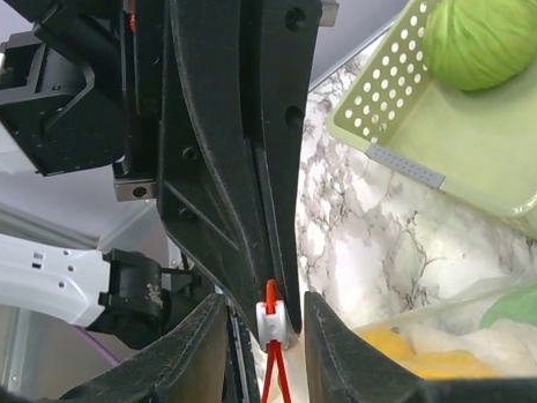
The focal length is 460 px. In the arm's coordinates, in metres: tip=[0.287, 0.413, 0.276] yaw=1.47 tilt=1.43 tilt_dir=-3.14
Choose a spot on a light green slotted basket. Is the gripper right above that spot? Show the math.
Light green slotted basket: pixel (519, 149)
Going straight down, the gripper lands at: (271, 304)
Gap right in the picture ≈ 0.076 m
Gap up in the picture ≈ 0.200 m
Picture right, in the arm's axes = (cos(yaw), sin(yaw)) = (cos(1.47), sin(1.47)) = (0.101, 0.995)
Picture up, in the arm's axes = (-sin(yaw), cos(yaw)) = (-0.995, 0.101)
Move = gap right × picture right + gap up × picture up = 0.076 × (0.101, 0.995) + 0.200 × (-0.995, 0.101) = (-0.191, 0.096) m
Goal = tip + move = (0.287, 0.413) + (-0.191, 0.096) = (0.096, 0.509) m
Distance to move = √((-0.191)² + 0.096²) = 0.214 m
Lined up (within 0.02 m)? 0.214 ≥ 0.02, so no
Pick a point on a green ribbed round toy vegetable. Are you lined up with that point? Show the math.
Green ribbed round toy vegetable: pixel (483, 37)
Going straight down, the gripper lands at: (271, 304)
Gap right in the picture ≈ 0.082 m
Gap up in the picture ≈ 0.263 m
Picture right, in the arm's axes = (cos(yaw), sin(yaw)) = (cos(1.47), sin(1.47)) = (0.101, 0.995)
Picture up, in the arm's axes = (-sin(yaw), cos(yaw)) = (-0.995, 0.101)
Move = gap right × picture right + gap up × picture up = 0.082 × (0.101, 0.995) + 0.263 × (-0.995, 0.101) = (-0.253, 0.108) m
Goal = tip + move = (0.287, 0.413) + (-0.253, 0.108) = (0.034, 0.521) m
Distance to move = √((-0.253)² + 0.108²) = 0.275 m
Lined up (within 0.02 m)? 0.275 ≥ 0.02, so no
